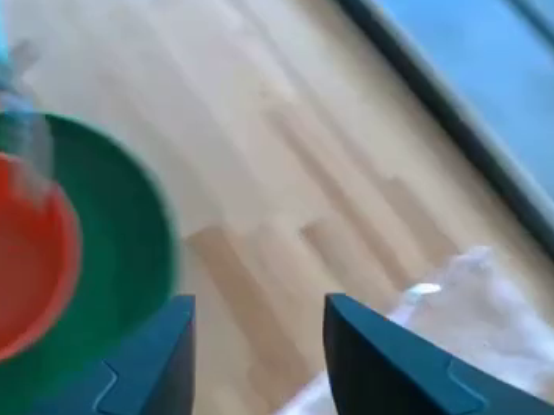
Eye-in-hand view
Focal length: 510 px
Prompt: gripper to the crumpled white napkin at column 493, row 326: go left or go right?
Response: Right

Prompt: Distance the end effector must still advance to draw even with the crumpled white napkin at column 493, row 326?
Response: About 11.0 in

